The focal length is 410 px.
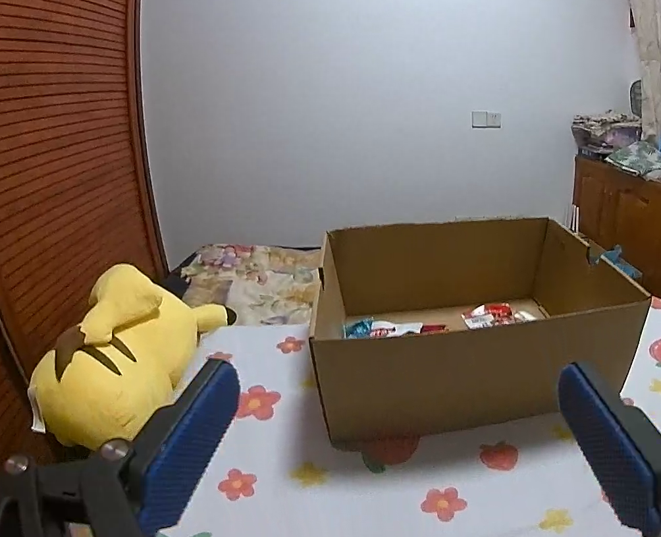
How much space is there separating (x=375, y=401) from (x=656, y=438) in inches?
10.79

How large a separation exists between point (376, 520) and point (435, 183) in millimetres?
2050

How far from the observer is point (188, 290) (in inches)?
48.22

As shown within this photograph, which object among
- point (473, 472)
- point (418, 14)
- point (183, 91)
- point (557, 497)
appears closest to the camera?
point (557, 497)

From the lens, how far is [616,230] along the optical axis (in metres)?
1.674

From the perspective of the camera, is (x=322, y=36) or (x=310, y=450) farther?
(x=322, y=36)

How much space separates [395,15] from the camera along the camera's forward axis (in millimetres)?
1778

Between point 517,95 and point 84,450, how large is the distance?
2335mm

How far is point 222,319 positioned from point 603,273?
2.490 ft

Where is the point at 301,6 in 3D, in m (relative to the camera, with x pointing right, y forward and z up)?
(-0.206, 1.778, 1.337)

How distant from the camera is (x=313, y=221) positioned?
2.247 m

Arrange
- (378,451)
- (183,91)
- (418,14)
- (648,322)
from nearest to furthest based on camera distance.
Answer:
(378,451)
(648,322)
(418,14)
(183,91)

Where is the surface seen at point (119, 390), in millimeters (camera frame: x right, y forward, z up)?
(-330, 542, -185)

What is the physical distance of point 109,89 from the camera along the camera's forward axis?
3.110ft

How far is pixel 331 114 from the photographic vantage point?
2006 millimetres

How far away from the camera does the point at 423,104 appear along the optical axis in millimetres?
1961

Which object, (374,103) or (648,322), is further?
(374,103)

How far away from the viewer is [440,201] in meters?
2.176

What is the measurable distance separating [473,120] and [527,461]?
2.034 meters

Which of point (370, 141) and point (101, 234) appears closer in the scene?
point (101, 234)

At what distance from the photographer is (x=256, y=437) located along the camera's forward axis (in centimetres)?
36.7

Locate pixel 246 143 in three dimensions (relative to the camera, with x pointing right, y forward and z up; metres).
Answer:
(-0.467, 2.083, 0.657)

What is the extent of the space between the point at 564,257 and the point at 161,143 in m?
2.188
